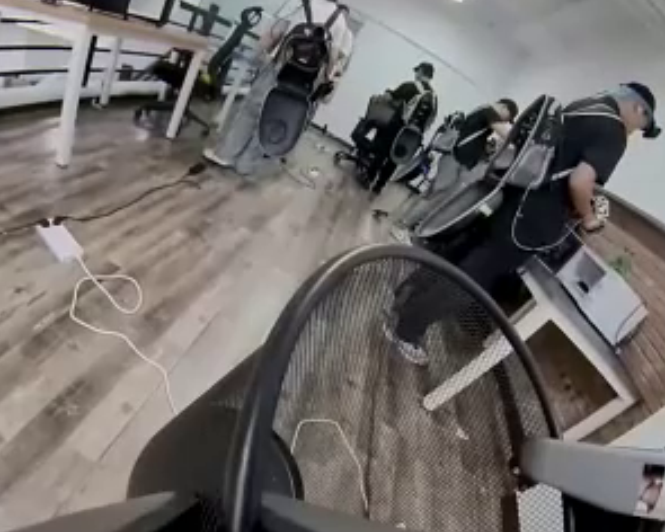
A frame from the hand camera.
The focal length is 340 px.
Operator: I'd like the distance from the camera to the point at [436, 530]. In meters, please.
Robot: Maybe 1.084 meters.
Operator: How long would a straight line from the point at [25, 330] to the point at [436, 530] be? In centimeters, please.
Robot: Best guess: 157.7 centimeters.
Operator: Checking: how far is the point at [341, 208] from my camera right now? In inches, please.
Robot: Maybe 128.1 inches.
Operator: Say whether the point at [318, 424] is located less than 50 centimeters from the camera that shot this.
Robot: no
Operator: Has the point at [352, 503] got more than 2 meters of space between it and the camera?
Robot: no
